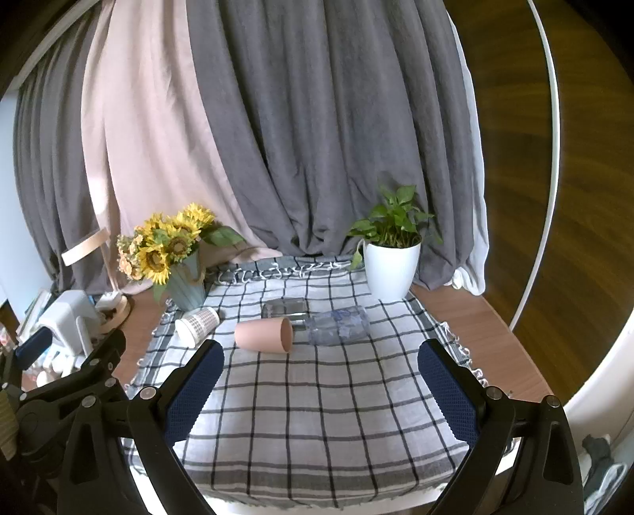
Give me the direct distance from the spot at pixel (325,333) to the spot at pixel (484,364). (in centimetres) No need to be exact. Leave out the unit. 34
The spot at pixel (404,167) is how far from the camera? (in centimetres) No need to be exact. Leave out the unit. 53
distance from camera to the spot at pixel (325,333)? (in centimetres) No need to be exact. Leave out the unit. 45
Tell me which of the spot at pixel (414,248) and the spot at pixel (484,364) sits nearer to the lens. spot at pixel (484,364)
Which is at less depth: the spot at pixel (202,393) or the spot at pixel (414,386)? spot at pixel (202,393)
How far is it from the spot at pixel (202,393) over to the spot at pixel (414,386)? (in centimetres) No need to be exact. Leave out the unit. 39
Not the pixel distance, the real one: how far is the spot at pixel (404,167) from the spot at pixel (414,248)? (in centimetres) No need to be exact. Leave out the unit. 20
